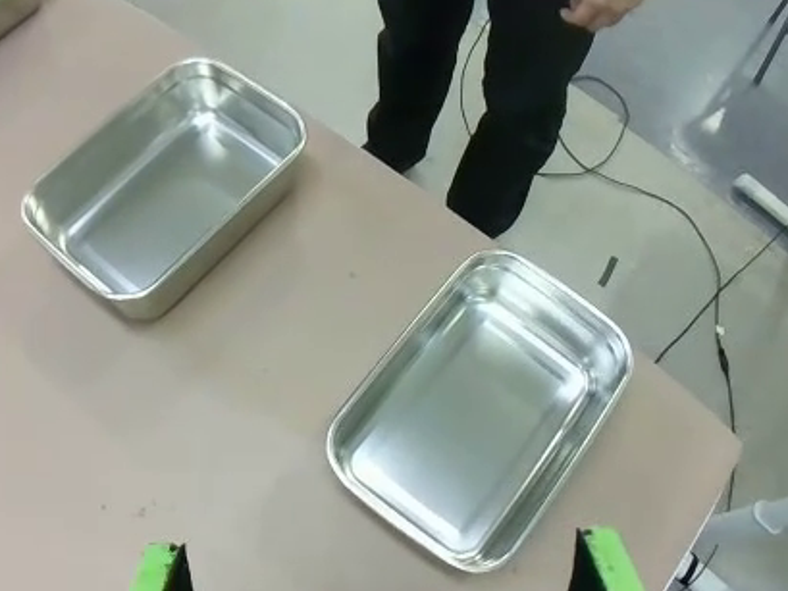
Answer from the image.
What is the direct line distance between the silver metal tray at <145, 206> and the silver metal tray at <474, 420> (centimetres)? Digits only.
28.2
